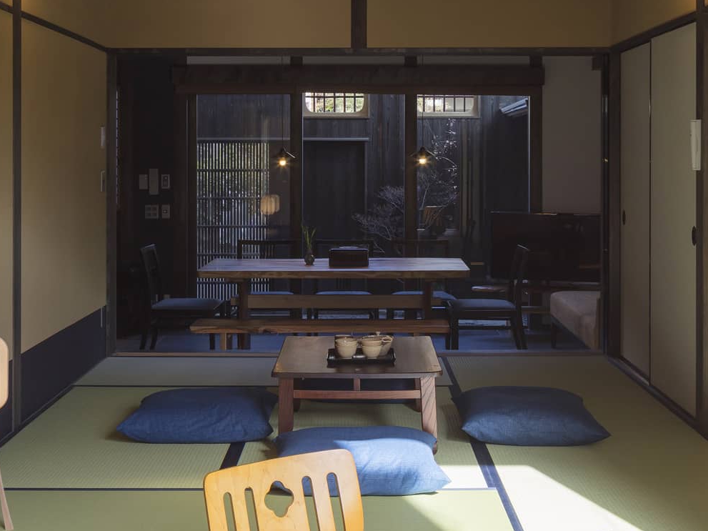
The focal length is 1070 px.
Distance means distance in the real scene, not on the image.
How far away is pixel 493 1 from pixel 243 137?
3.08 metres

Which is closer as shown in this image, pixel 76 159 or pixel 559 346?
pixel 76 159

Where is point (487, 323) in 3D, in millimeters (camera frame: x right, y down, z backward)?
(1133, 488, -9181)

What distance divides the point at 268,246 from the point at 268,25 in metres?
2.98

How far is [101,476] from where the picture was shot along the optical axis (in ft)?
14.1

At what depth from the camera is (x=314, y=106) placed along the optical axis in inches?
365

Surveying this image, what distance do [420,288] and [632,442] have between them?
3943mm

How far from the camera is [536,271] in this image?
8638mm

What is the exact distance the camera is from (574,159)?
9.45m

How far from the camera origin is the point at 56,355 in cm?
581

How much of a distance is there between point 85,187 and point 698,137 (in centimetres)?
357

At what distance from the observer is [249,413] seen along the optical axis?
4.94 metres

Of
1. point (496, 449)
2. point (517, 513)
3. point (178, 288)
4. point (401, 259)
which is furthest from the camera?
point (178, 288)

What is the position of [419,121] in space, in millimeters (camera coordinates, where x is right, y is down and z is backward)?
(573, -1277, -9389)

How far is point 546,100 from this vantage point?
30.7 feet

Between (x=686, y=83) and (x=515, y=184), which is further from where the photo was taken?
(x=515, y=184)

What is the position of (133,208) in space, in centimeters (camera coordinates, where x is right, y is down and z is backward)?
(-192, -50, -914)

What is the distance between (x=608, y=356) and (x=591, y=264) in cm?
180

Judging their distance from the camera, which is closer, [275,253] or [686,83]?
[686,83]

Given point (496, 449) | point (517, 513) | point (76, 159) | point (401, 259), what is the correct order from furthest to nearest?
point (401, 259) > point (76, 159) > point (496, 449) > point (517, 513)

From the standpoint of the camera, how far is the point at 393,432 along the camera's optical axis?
14.4 ft

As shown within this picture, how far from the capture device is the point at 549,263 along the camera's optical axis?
870cm

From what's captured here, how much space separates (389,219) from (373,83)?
1.23 meters
